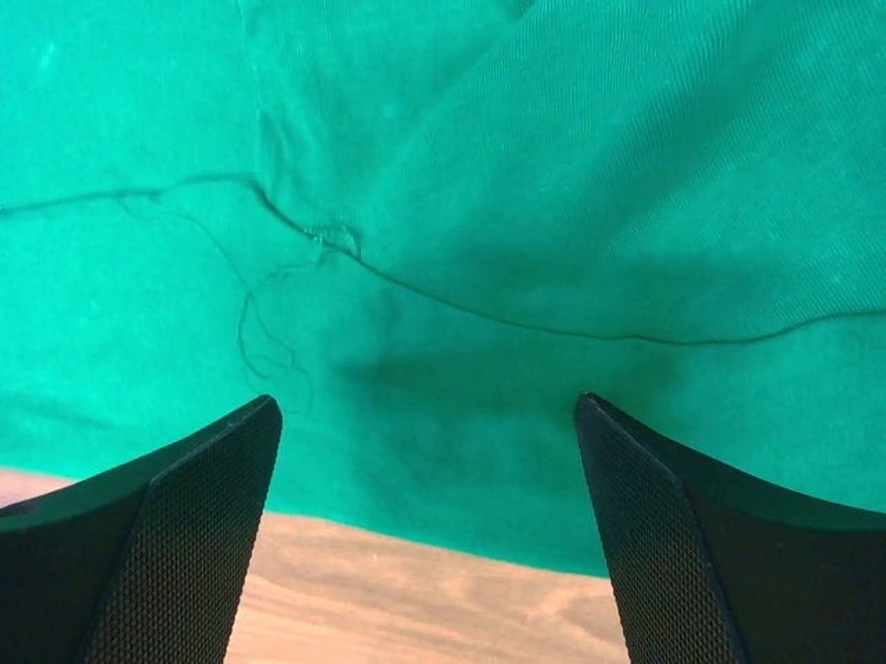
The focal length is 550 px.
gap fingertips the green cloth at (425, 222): 5.0 cm.
